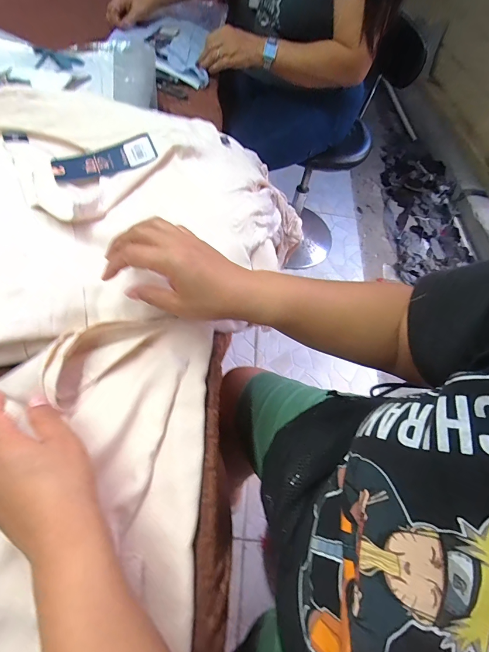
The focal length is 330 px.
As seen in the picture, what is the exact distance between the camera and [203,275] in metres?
0.277

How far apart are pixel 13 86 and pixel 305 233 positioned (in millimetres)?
1162

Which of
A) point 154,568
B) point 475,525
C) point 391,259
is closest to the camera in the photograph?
point 475,525

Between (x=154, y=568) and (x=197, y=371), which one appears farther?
(x=197, y=371)

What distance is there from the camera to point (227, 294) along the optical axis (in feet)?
0.945

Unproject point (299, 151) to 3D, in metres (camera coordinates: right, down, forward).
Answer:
(0.185, -0.584, 1.107)

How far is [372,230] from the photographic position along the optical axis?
5.195 ft

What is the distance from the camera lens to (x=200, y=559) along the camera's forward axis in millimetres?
281

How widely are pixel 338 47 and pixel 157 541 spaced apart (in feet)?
3.097

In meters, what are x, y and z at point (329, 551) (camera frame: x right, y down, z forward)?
(0.070, 0.185, 0.272)

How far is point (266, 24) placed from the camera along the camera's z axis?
814mm

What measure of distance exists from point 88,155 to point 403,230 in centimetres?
155.1

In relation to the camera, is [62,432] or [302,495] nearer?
[62,432]

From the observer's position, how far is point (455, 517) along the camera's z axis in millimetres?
181

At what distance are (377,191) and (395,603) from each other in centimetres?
189.3

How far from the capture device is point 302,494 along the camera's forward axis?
358 millimetres

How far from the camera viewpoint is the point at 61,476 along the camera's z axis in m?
0.216

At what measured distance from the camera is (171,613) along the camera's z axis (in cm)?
25.5

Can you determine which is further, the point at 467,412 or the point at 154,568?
the point at 154,568

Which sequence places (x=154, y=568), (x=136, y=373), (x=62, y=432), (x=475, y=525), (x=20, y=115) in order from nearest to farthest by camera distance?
(x=475, y=525) → (x=62, y=432) → (x=154, y=568) → (x=136, y=373) → (x=20, y=115)

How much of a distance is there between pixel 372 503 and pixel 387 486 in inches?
0.60

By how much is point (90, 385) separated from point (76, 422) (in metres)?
0.038

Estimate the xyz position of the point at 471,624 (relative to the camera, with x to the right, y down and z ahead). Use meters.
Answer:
(0.103, 0.135, 0.150)
